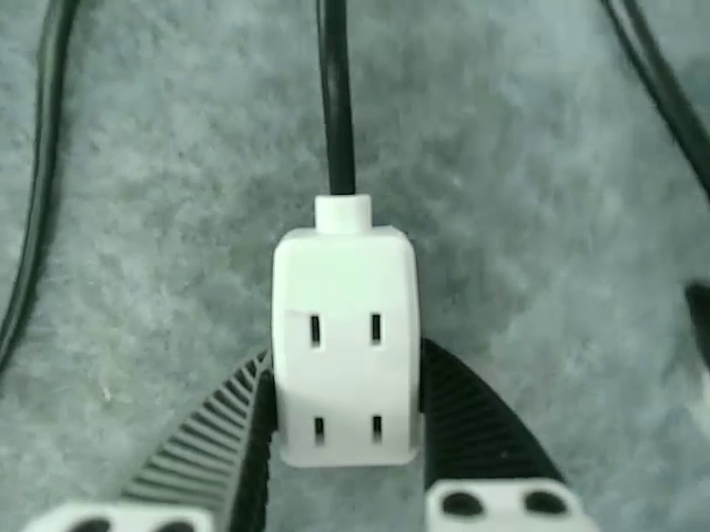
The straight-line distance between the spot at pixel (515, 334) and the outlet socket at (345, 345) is 43 millimeters.
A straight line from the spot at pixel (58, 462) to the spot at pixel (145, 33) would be 90 millimeters long.
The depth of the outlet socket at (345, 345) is 92 millimeters.
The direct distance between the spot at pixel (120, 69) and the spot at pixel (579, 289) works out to 104 millimeters.
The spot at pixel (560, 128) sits 101 millimeters from the camera.
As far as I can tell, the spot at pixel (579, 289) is 111 millimeters from the camera.
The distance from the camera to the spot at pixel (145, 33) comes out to 93 millimeters.
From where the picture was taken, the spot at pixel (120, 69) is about 95 millimeters away.
